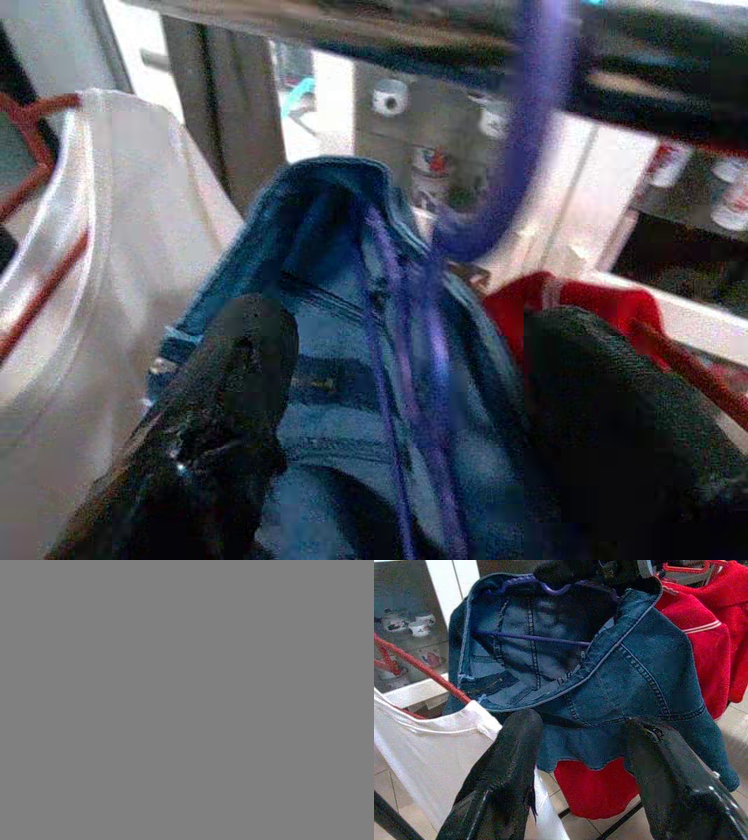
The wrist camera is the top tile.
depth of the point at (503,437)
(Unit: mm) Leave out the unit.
99

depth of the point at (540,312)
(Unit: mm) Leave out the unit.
97

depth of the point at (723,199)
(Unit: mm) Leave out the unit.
644

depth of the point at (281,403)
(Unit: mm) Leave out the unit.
85

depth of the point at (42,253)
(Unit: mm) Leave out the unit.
258

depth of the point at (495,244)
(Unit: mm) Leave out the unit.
76

